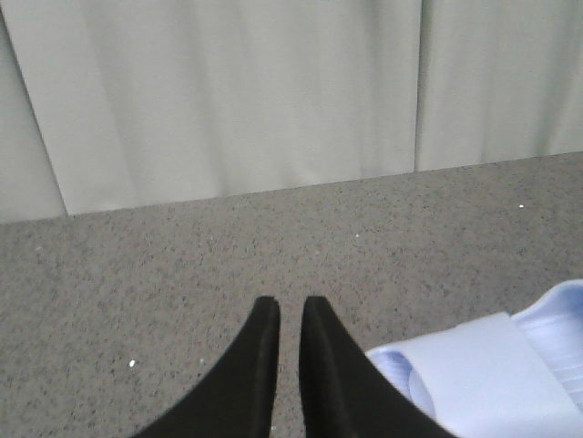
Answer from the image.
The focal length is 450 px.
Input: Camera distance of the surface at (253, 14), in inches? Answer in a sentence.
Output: Seen from the camera, the surface at (253, 14) lies at a depth of 18.2 in.
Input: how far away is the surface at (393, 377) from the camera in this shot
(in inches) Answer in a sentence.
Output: In camera coordinates, the surface at (393, 377) has a depth of 11.1 in.
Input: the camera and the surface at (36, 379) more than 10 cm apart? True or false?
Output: true
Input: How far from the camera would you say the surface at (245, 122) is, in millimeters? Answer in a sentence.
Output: The range from the camera to the surface at (245, 122) is 518 mm.
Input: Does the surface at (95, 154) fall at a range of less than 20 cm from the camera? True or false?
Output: false
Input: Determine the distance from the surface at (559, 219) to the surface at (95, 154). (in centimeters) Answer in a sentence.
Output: From the surface at (559, 219) to the surface at (95, 154) it is 51.3 cm.
